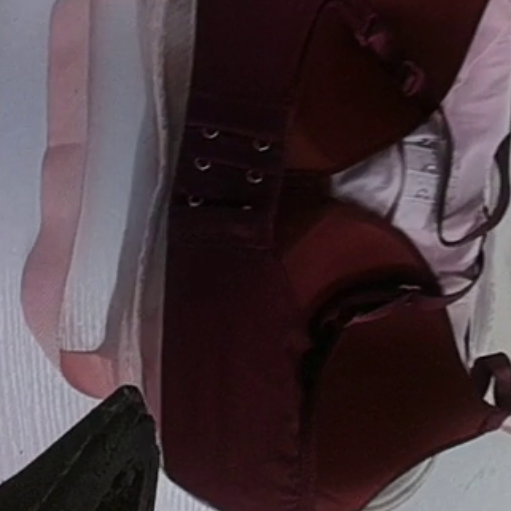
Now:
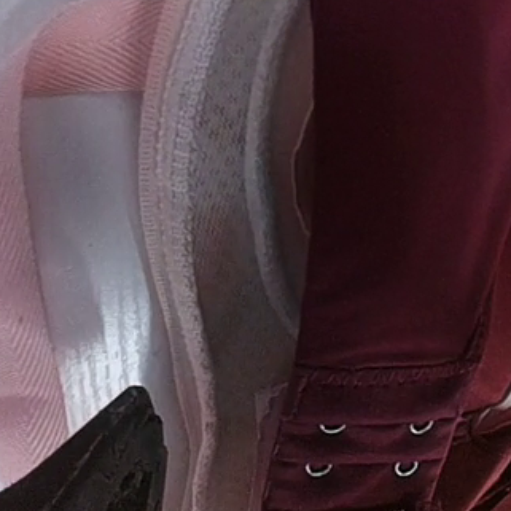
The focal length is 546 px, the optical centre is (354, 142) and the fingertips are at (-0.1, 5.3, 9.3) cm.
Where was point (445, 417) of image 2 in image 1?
[276, 140]
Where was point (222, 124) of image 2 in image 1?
out of view
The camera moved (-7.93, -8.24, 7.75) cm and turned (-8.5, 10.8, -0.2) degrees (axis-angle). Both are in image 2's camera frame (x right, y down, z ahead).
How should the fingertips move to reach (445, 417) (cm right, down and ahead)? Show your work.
Same point in image 1: (276, 140)
Lens distortion: too large to triangulate
Depth by eye ≈ 9.8 cm
Right of the camera ≈ 1.8 cm
Down from the camera ≈ 5.4 cm
From the fingertips = (right, down, depth) − fingertips = (1.8, 5.4, 9.8) − (-0.1, 5.3, 9.3) = (1.9, 0.1, 0.5) cm
Would the fingertips close on that exact spot? yes
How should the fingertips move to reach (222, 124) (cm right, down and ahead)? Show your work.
Same point in image 1: out of view, so can't triangulate
Depth by eye ≈ 9.8 cm
Right of the camera = (x − centre x) × depth ÷ focal length = (222 − 354) × 9.8 ÷ 546 = -2.4 cm
Down from the camera = (y − centre y) × depth ÷ focal length = (124 − 142) × 9.8 ÷ 546 = -0.3 cm
From the fingertips = (right, down, depth) − fingertips = (-2.4, -0.3, 9.8) − (-0.1, 5.3, 9.3) = (-2.3, -5.6, 0.5) cm
Would the fingertips close on that exact spot? no
